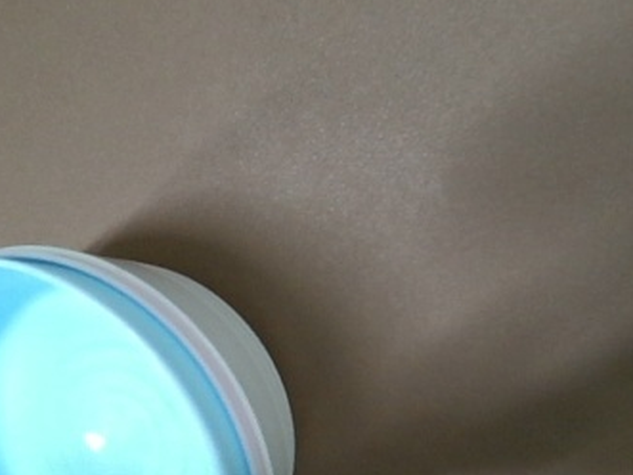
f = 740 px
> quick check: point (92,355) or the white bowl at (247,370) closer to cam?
white bowl at (247,370)
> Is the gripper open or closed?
Can't tell; no gripper fingers clearly visible
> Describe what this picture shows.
A round, pale container with a bright light-blue inside sits partly in view at the lower left, against a plain brownish surface with soft shadows.
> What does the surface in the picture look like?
Plain, smooth brownish surface
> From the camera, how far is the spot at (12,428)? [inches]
8.6
